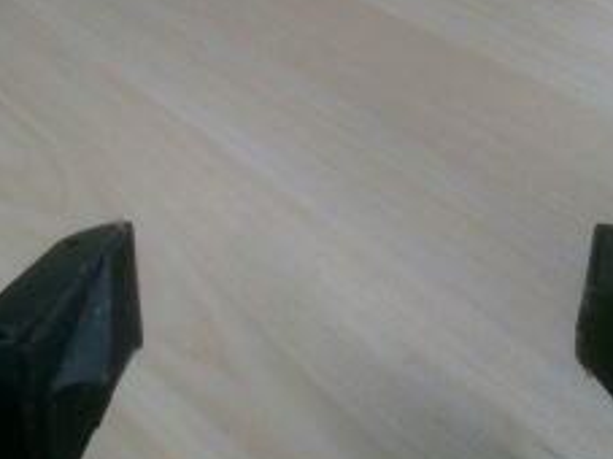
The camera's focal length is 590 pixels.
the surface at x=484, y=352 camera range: 14.6 centimetres
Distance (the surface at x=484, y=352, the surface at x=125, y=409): 9.1 centimetres
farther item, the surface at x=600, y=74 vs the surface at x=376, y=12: The surface at x=376, y=12
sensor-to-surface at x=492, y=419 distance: 13.7 centimetres
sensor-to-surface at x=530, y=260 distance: 15.6 centimetres
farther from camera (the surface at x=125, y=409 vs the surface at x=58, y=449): The surface at x=125, y=409
